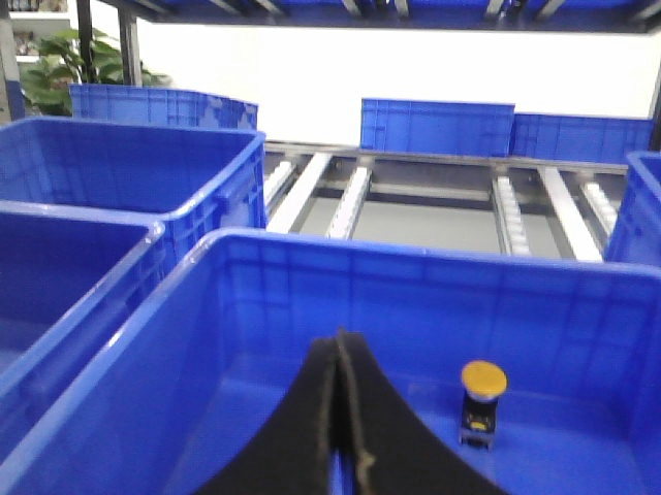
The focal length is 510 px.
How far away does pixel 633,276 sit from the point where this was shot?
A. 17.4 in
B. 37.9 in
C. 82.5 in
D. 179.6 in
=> A
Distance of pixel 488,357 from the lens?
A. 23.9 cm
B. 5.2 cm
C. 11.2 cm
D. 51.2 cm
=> D
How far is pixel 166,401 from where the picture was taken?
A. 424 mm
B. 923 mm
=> A
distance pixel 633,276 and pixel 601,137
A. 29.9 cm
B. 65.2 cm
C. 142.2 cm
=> C
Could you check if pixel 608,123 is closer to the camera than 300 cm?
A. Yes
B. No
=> A
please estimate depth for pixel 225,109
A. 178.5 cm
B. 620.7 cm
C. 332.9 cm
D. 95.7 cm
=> A
